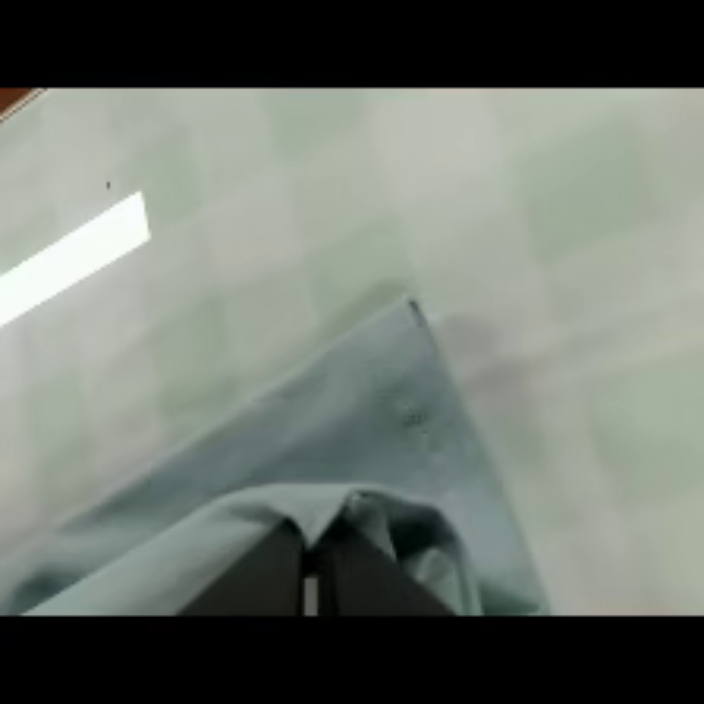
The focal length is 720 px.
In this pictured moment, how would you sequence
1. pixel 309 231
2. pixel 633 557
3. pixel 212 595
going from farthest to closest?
pixel 309 231, pixel 633 557, pixel 212 595

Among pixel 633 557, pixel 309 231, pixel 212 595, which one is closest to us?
pixel 212 595

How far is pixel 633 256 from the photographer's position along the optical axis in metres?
0.216

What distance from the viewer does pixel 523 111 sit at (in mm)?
238

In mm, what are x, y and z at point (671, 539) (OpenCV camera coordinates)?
(101, 41, 201)

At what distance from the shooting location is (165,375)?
296mm

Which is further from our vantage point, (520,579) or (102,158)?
(102,158)

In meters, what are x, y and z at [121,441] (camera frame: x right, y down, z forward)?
(-0.077, 0.021, 0.303)

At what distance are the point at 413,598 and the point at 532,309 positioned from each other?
0.123 m

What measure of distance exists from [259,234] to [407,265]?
64 millimetres

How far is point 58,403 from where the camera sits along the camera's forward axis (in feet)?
1.058

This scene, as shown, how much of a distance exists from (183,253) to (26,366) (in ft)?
0.322

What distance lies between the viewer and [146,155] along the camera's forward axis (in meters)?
0.314

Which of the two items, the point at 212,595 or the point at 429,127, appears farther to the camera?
the point at 429,127

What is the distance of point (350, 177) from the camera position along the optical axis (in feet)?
0.873

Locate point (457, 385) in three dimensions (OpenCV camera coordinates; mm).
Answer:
(50, -2, 236)

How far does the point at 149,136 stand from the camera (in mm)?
315

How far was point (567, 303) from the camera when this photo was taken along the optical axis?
224 mm

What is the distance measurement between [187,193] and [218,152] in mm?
21

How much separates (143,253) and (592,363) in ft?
0.618

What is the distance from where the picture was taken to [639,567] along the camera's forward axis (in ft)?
0.666

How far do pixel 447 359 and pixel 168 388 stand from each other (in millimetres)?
118
